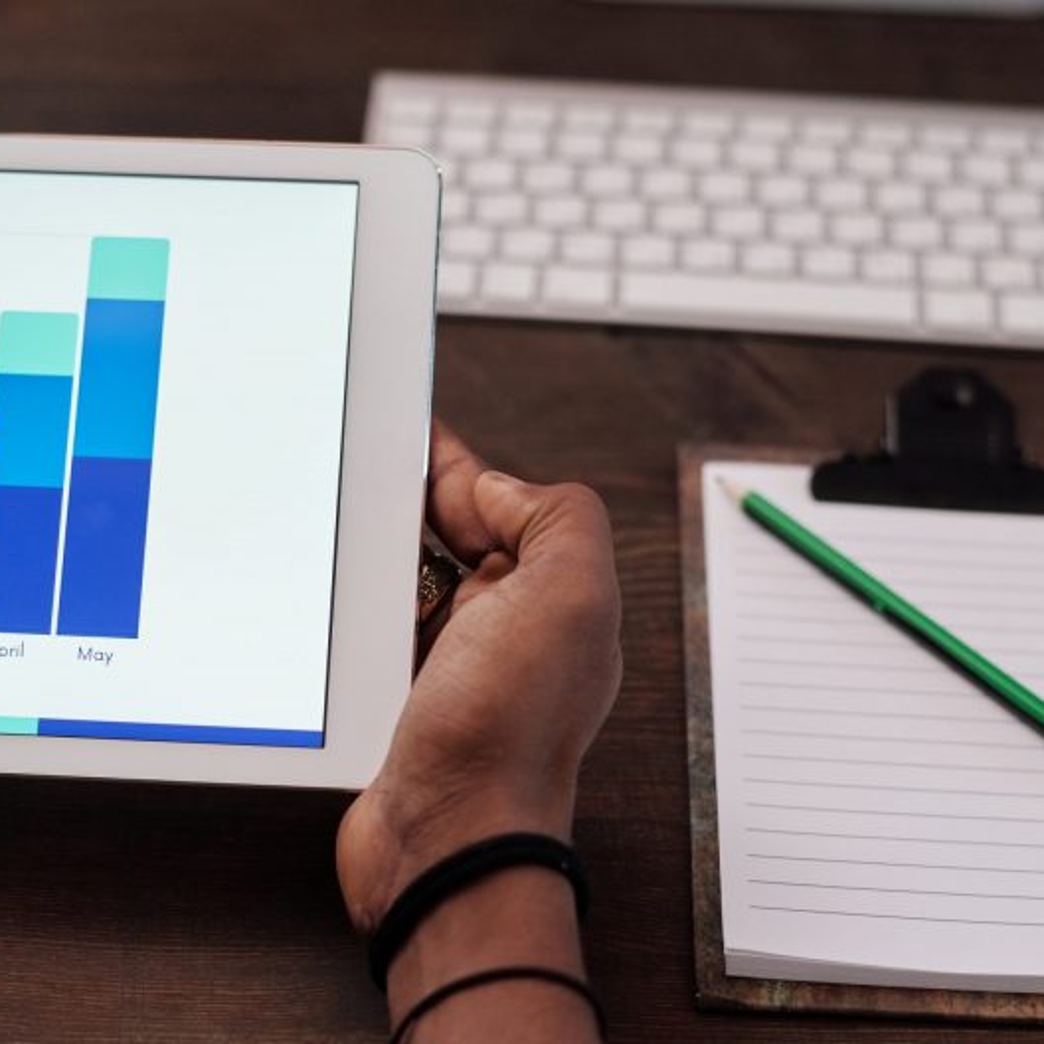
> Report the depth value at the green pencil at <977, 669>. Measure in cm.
53.3cm.
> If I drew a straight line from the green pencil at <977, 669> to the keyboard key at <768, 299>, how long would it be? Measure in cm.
14.0cm.
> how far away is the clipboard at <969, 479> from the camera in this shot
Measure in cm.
57.0cm.
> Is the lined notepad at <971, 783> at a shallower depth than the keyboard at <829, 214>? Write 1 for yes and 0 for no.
1
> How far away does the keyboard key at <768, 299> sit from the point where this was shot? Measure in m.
0.603m.
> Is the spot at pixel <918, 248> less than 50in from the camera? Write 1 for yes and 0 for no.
1
